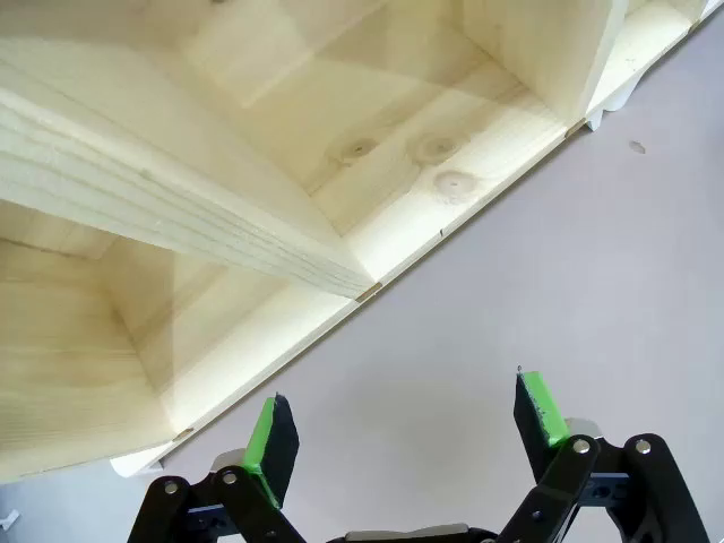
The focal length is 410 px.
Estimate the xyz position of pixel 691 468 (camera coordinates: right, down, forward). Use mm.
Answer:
(280, 162, 237)

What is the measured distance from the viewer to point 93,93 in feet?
0.226

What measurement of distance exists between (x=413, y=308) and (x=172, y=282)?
0.196m

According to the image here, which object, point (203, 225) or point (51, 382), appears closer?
point (203, 225)

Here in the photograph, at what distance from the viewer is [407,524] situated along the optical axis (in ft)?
0.978

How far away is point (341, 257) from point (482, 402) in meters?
0.172

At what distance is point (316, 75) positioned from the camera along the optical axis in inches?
11.65

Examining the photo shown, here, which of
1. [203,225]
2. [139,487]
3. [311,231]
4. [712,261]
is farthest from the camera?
[139,487]

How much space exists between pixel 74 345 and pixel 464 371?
11.71 inches

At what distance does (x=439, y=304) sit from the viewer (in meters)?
0.317

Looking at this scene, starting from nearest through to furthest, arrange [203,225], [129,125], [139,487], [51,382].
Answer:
[129,125], [203,225], [51,382], [139,487]

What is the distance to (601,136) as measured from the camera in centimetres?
29.7

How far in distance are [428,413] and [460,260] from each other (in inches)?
4.85

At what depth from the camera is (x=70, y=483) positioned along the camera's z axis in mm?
421

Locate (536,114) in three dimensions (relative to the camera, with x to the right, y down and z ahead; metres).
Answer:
(0.119, -0.110, 0.246)

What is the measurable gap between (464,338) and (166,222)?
25.9 cm

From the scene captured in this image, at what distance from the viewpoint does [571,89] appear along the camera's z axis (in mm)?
204

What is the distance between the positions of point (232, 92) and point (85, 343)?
22.5 centimetres

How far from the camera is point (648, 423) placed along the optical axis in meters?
0.257

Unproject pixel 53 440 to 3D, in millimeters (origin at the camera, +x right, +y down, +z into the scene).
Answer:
(-185, 98, 183)

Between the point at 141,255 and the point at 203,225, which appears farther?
the point at 141,255

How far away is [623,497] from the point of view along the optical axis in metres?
0.080

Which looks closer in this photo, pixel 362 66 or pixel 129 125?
pixel 129 125
